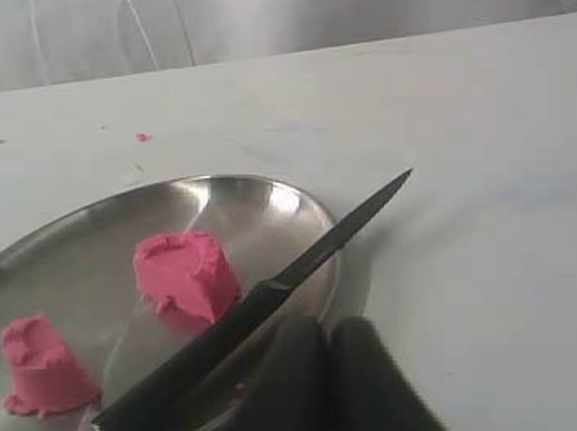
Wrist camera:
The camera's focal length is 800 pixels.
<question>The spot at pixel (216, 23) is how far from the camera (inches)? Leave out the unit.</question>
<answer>35.1</answer>
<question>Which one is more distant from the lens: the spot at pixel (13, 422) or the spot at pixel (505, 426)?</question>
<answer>spot at pixel (13, 422)</answer>
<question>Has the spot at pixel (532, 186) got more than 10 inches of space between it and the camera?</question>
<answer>yes</answer>
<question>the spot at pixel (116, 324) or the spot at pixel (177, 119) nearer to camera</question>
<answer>spot at pixel (116, 324)</answer>
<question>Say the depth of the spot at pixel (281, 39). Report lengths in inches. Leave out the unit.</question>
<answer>34.6</answer>
